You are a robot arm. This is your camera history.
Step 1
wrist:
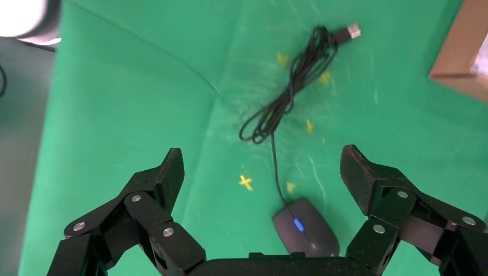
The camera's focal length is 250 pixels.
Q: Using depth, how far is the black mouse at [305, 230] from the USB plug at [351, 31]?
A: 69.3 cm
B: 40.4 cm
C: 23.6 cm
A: C
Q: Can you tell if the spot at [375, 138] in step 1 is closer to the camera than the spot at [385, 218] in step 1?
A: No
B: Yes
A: A
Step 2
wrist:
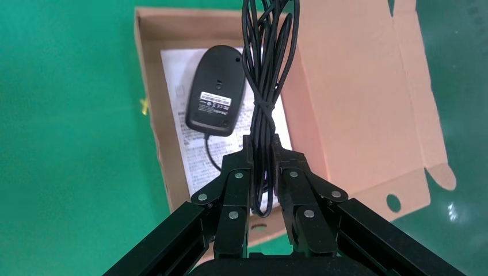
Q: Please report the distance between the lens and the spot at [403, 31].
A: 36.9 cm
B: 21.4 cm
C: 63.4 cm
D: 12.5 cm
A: A
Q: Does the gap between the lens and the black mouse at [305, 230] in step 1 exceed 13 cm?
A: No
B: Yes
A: B
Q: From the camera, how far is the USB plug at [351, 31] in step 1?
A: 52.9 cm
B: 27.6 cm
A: B
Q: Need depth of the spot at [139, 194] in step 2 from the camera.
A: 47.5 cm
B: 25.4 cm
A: B
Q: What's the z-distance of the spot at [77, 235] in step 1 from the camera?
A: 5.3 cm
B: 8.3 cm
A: B
